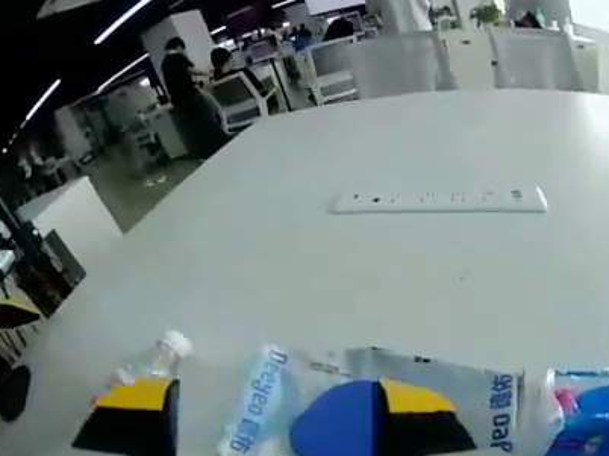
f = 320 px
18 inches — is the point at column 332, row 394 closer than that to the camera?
Yes.
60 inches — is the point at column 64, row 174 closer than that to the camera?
No.
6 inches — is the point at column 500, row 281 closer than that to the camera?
No.
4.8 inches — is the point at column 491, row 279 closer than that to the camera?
No.
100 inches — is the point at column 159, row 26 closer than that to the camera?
No.
